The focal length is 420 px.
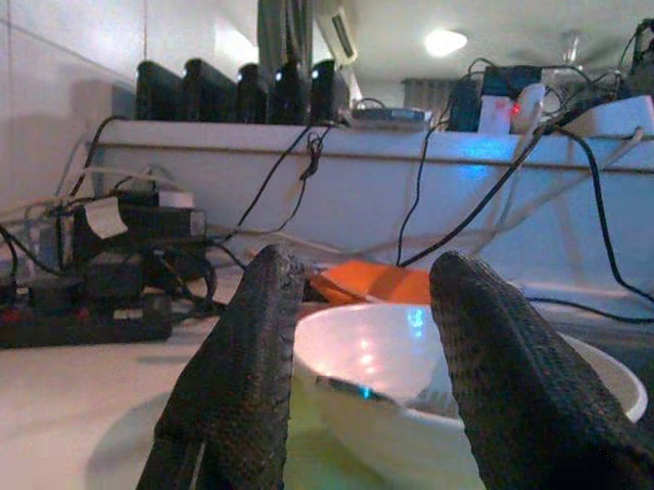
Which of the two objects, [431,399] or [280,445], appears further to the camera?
[431,399]

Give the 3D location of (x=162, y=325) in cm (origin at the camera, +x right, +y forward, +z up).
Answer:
(-16.0, 40.9, -7.7)

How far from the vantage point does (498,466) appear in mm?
64

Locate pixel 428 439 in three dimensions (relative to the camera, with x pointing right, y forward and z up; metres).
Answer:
(0.038, 0.148, -0.069)

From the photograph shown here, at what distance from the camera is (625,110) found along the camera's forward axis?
505mm

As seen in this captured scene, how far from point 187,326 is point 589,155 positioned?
517mm

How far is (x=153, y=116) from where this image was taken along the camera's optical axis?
73.3 centimetres

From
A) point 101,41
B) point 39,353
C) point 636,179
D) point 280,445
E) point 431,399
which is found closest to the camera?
point 280,445

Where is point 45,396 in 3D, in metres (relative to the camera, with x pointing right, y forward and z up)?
(-0.203, 0.299, -0.108)

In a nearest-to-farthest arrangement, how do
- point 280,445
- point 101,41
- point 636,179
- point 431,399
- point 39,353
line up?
point 280,445 < point 431,399 < point 39,353 < point 636,179 < point 101,41

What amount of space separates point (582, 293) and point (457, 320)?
59.3 cm

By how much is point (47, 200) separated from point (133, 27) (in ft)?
1.352

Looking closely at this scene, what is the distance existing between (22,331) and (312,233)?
0.384m

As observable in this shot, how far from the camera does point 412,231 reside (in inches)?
23.69

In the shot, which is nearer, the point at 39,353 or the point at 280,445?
the point at 280,445

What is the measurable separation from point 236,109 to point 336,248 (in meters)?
0.312

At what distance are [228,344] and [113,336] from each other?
38.4cm

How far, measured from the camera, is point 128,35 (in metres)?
0.773

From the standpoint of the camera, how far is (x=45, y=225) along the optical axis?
1.940ft

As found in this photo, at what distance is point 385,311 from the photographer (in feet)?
0.960

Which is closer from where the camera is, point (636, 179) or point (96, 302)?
point (96, 302)

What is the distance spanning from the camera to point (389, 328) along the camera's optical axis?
287 millimetres

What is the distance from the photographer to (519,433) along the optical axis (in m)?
0.060
